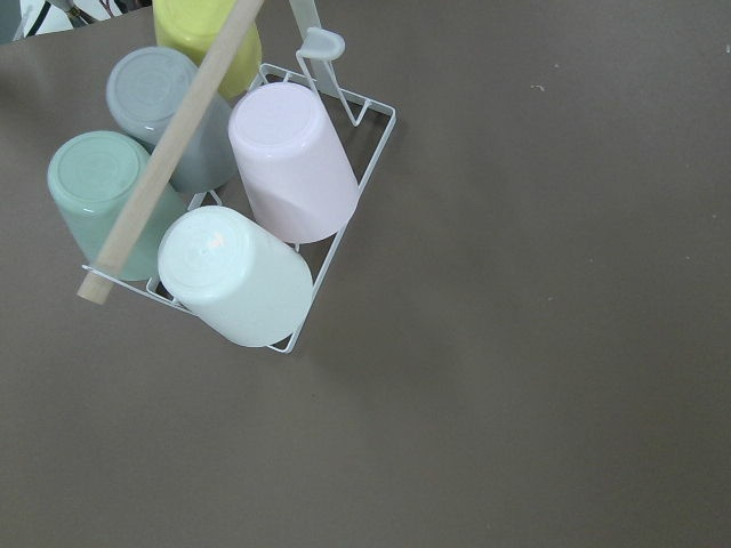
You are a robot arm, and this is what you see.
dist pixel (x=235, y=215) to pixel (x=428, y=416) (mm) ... 221
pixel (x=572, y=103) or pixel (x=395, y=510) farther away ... pixel (x=572, y=103)
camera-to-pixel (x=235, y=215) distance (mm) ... 291
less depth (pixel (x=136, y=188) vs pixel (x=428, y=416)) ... pixel (x=136, y=188)
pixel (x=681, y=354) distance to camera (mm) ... 405
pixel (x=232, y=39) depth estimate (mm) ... 302
